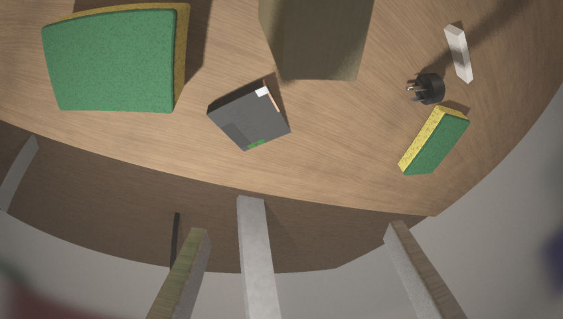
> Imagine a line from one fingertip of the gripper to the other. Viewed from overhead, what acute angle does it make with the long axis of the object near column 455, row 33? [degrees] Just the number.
44
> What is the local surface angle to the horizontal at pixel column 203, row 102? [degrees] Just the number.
0
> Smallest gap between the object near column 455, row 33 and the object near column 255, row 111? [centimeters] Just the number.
18.6
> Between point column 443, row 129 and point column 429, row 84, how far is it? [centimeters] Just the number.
8.5
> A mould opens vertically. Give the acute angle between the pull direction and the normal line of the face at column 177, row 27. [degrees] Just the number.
89
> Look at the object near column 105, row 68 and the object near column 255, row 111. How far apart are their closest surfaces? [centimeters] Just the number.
2.8
